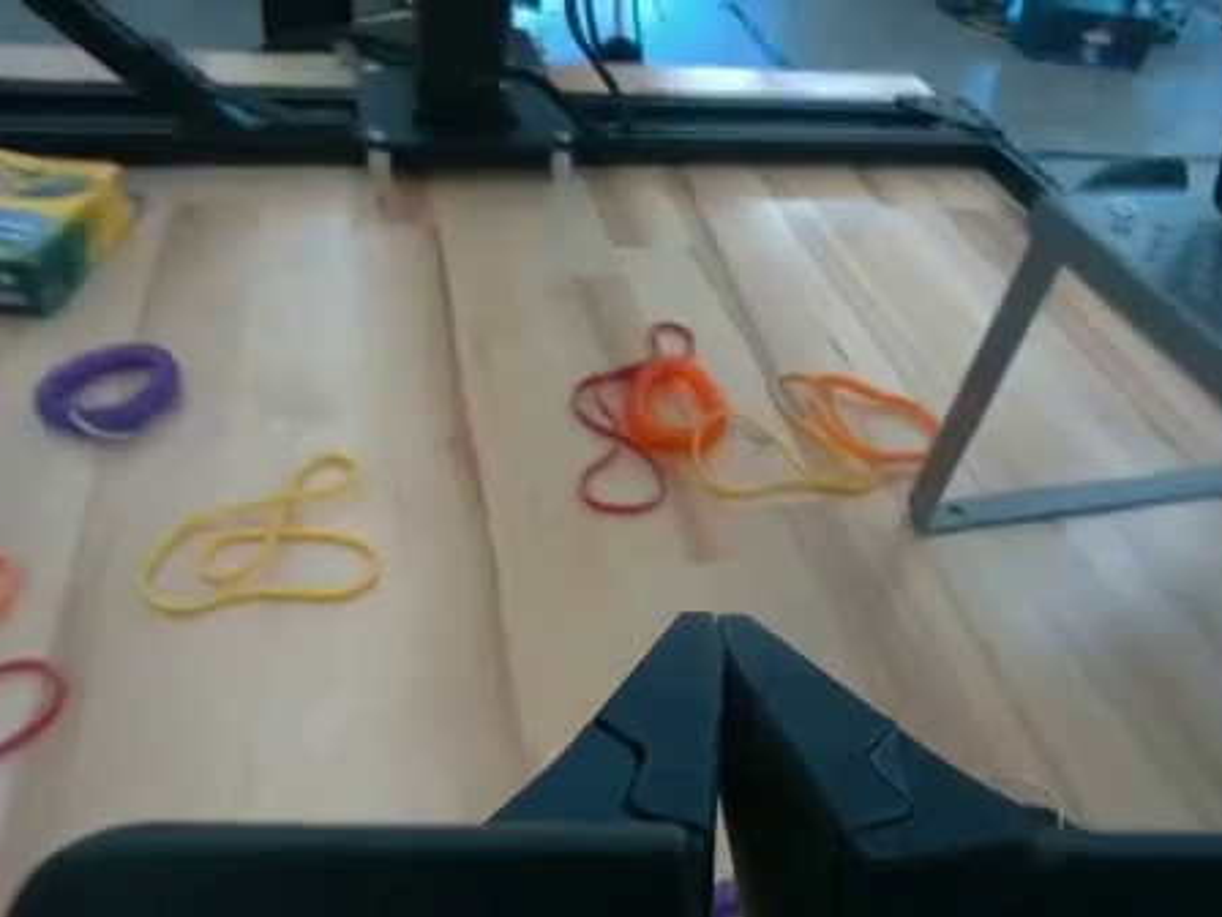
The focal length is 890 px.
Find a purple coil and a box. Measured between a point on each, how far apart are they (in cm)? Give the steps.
Purple coil: at (115, 421), depth ~ 33.9 cm
Box: at (6, 227), depth ~ 39.0 cm
Gap in the image plane ~ 12.1 cm
Depth gap = 39.0 - 33.9 = 5.1 cm
Distance = sqrt(gap in the image plane**2 + depth gap**2) = sqrt(12.1**2 + 5.1**2) = 13.1 cm
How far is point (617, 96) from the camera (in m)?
0.587
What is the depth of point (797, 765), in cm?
6.8
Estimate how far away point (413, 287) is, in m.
0.436
